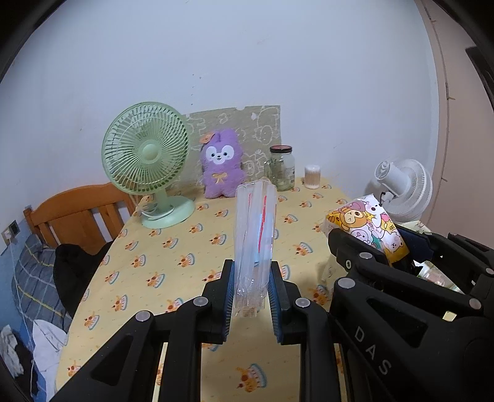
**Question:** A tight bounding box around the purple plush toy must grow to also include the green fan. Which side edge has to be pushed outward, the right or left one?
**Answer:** left

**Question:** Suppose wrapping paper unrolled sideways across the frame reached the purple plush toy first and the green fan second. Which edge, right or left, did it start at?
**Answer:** right

